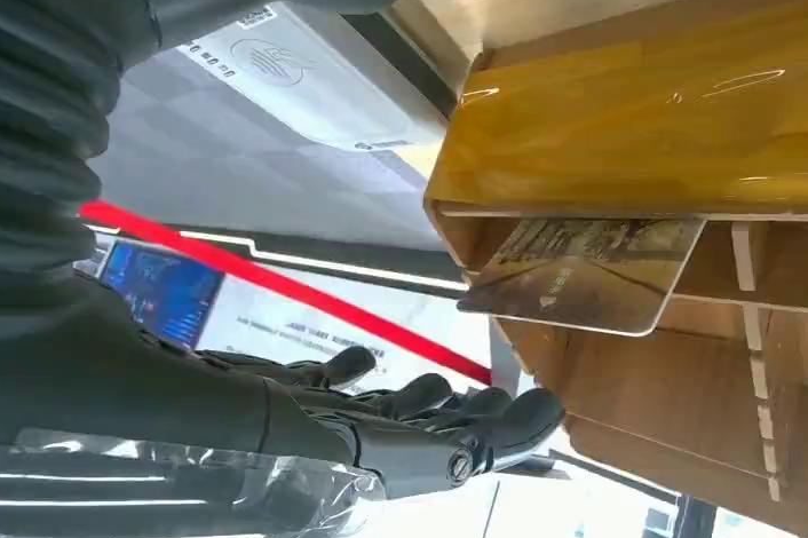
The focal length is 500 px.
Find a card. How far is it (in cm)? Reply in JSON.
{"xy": [584, 275], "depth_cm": 12.4}
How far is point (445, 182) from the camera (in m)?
0.180
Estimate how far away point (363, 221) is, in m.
3.572
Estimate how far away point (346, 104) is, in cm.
20.7
